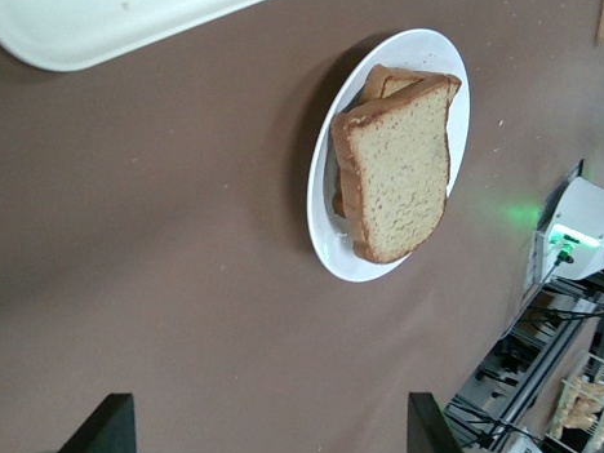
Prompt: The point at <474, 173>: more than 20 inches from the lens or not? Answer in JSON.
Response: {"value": true}

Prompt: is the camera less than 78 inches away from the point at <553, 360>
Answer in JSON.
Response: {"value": true}

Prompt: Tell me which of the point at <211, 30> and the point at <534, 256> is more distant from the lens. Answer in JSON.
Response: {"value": "point at <534, 256>"}

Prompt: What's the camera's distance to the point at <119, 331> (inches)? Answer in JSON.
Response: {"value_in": 12.9}

